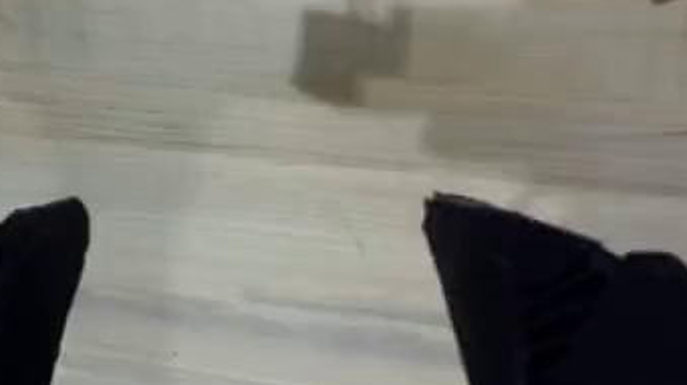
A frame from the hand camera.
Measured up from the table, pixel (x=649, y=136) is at 0.000 m.
